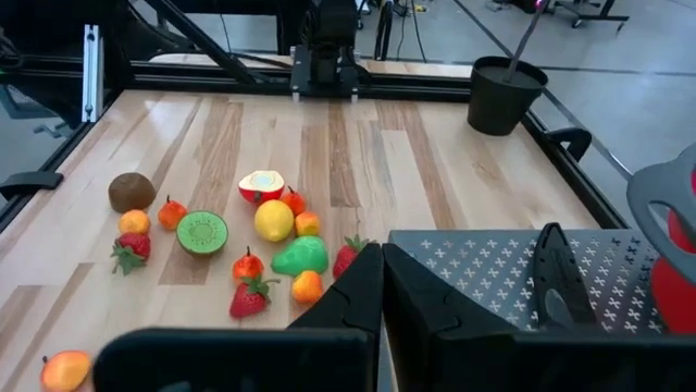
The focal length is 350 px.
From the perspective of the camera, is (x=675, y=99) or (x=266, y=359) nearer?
(x=266, y=359)

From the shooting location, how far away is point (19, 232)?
1.270ft

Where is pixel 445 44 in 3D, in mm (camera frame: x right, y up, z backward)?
(948, 1500, -3427)

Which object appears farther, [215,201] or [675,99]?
[675,99]

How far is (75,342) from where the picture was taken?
308 mm

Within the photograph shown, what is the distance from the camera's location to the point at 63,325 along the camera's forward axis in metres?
0.318

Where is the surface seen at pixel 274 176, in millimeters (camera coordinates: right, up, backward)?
(-93, 27, -447)

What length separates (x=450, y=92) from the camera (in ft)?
2.247

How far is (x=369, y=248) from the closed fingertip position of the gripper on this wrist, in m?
0.012

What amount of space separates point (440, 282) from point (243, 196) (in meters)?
0.383

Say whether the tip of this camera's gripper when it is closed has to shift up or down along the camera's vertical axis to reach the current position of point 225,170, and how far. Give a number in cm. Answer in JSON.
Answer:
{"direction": "up", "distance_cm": 5.7}

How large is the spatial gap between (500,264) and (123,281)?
35.3cm

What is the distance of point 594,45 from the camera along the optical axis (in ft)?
12.322

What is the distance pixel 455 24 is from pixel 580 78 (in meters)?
1.461

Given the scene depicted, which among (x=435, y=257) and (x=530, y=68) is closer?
(x=435, y=257)

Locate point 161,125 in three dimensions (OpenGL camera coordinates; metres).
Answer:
(-0.297, 0.115, -0.558)

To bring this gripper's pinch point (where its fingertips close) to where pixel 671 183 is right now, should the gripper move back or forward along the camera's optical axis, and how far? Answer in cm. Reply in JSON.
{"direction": "forward", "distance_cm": 7.2}

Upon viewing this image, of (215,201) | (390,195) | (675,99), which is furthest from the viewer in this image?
(675,99)

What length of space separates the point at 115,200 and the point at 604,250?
0.486m

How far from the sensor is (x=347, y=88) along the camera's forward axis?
2.135 feet

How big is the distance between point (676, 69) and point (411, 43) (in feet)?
8.615

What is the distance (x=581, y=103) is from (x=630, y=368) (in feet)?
10.873

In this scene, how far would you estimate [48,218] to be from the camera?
1.327 feet

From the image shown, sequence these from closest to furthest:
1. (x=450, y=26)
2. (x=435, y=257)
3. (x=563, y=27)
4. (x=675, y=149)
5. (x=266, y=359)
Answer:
(x=266, y=359) < (x=435, y=257) < (x=675, y=149) < (x=450, y=26) < (x=563, y=27)

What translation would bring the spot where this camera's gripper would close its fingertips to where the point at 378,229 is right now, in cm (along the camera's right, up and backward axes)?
(2.7, -2.0, -32.7)

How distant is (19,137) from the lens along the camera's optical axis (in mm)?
1752

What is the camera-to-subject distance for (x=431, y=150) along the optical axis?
0.567m
